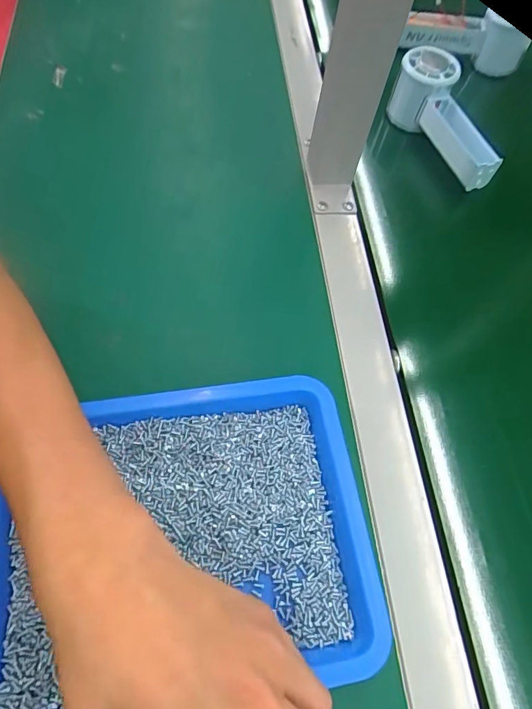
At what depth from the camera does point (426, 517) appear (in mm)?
297

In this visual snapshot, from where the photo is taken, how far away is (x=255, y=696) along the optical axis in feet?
0.524

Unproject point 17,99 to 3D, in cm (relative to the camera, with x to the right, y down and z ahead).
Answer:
(-26.8, -27.5, 48.0)

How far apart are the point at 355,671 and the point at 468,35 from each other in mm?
610

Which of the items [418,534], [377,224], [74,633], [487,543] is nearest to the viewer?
[74,633]

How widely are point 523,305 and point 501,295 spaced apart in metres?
0.040

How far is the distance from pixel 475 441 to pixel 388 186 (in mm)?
689

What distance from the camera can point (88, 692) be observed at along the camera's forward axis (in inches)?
6.19

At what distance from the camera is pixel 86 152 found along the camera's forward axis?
20.12 inches

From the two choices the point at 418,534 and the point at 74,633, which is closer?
the point at 74,633

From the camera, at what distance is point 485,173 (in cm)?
40.5

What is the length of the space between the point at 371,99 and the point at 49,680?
0.421 meters

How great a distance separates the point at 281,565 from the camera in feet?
0.893

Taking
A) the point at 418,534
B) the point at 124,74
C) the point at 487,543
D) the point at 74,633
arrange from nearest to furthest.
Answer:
the point at 74,633 < the point at 418,534 < the point at 124,74 < the point at 487,543

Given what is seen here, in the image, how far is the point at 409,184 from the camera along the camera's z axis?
57.5 cm

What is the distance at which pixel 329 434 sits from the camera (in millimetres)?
298

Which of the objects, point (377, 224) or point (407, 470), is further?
point (377, 224)

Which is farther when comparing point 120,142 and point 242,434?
point 120,142

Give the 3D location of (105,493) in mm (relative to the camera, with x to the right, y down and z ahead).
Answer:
(-72, 63, 200)

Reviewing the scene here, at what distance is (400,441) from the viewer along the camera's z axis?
12.60 inches

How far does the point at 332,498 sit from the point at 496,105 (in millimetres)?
564

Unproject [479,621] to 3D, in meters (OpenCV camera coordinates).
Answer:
(0.132, 0.164, 0.275)

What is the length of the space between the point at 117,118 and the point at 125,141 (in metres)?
0.028
